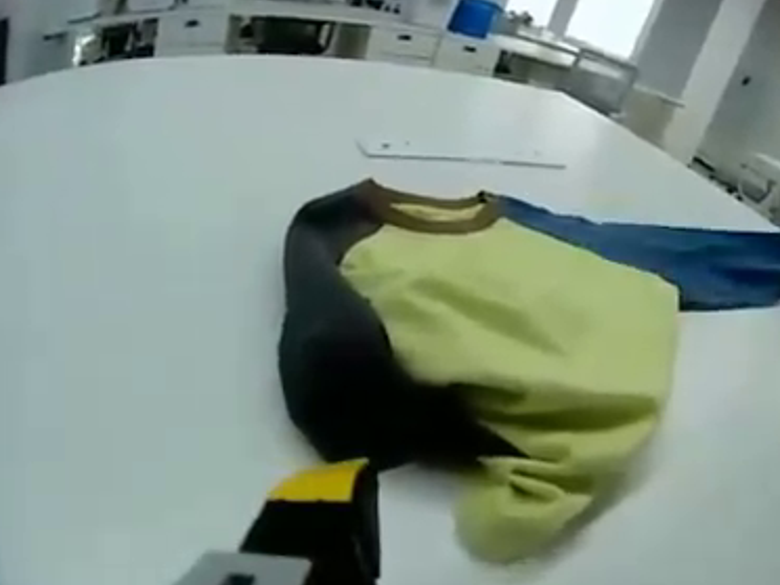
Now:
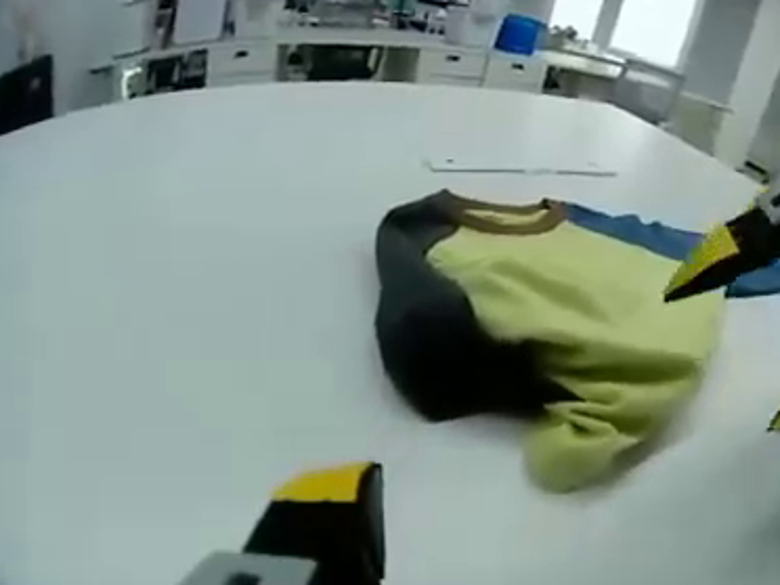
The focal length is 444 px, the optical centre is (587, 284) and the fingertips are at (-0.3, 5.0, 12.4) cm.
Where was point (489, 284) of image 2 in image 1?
[409, 308]
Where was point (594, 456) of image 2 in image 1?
[539, 524]
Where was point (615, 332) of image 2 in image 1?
[559, 368]
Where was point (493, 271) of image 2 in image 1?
[414, 291]
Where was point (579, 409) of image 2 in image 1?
[521, 469]
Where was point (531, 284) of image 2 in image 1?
[460, 306]
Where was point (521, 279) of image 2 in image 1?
[448, 300]
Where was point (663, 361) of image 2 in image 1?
[616, 403]
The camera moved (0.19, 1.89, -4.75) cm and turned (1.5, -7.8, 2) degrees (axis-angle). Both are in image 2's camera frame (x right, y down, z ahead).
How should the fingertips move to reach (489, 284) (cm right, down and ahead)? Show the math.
Match in image 1: (409, 308)
Lens distortion: small
With the camera's turn undone = (409, 308) rotated by (-1.5, 7.8, -2) degrees = (477, 323)
Shift in y = 323 − 284 = 39 px
Pixels from centre = 323 − 284 = 39 px
Depth = (focal length × move down − pixels from centre × move ahead) / shift = (444 × 1.89 − 39 × (-4.75)) / 39 = (839.16 − (-185.25)) / 39 = 1024.41 / 39 = 26.3 cm
Right of the camera = (x − centre x) × depth / focal length = (489 − 587) × 26.3 / 444 = -5.8 cm
Down from the camera = (y − centre y) × depth / focal length = (284 − 284) × 26.3 / 444 = 0.0 cm
Offset = (right, down, depth) − fingertips = (-5.8, 0.0, 26.3) − (-0.3, 5.0, 12.4) = (-5.5, -5.0, 13.9) cm
Between the fingers? no
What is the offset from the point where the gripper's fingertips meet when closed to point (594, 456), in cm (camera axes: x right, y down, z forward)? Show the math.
Match in image 1: (539, 524)
Lens distortion: too large to triangulate
Depth by eye ≈ 21.2 cm
Right of the camera ≈ 0.4 cm
Down from the camera ≈ 8.7 cm
Offset = (right, down, depth) − fingertips = (0.4, 8.7, 21.2) − (-0.3, 5.0, 12.4) = (0.7, 3.7, 8.8) cm
Between the fingers? no
